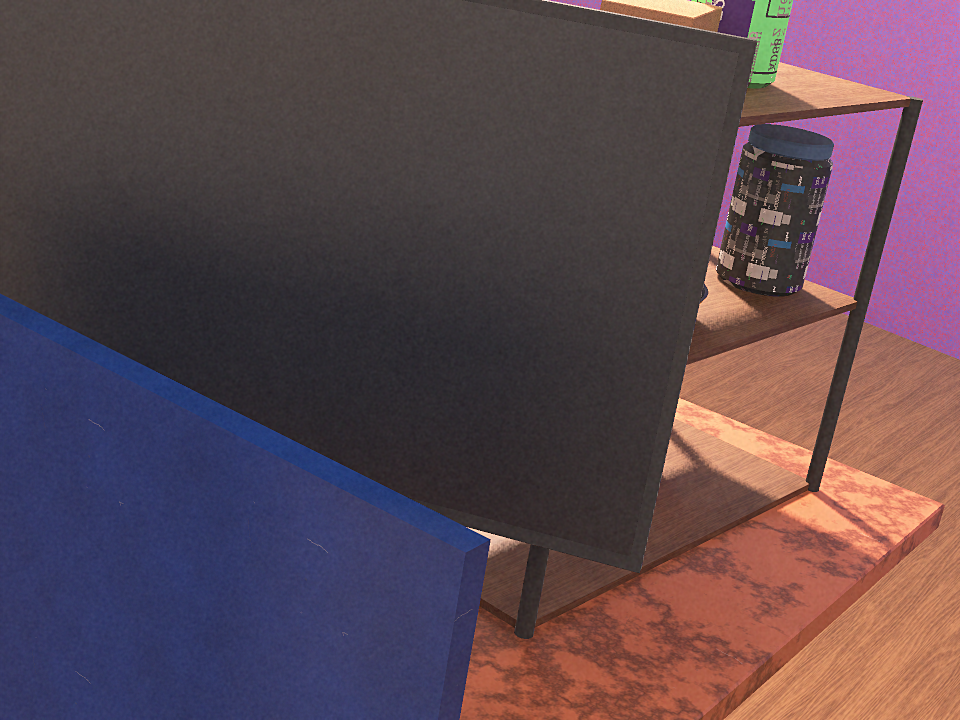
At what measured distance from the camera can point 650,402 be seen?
0.955 m

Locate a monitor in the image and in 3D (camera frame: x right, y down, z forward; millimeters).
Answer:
(387, 230), at (-63, -88, 966)

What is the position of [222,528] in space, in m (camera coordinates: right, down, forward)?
(-0.139, 0.091, 0.761)

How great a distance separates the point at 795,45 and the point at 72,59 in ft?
12.687

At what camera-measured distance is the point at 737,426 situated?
62.71 inches

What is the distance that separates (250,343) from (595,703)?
1.214 feet

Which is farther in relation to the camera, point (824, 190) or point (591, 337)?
point (824, 190)

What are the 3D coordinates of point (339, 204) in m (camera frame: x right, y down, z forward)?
(-0.096, -0.107, 0.969)

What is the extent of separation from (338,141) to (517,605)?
420 millimetres

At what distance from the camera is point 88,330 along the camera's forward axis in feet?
3.463

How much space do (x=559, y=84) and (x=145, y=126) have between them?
29.8 centimetres

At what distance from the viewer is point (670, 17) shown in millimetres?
1101

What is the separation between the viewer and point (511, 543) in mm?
1248

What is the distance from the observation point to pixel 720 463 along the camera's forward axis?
1.474 m

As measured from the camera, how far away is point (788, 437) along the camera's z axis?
3554mm

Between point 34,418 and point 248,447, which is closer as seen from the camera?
point 248,447

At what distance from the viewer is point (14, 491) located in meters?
0.873

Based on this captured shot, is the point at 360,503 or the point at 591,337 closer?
the point at 360,503
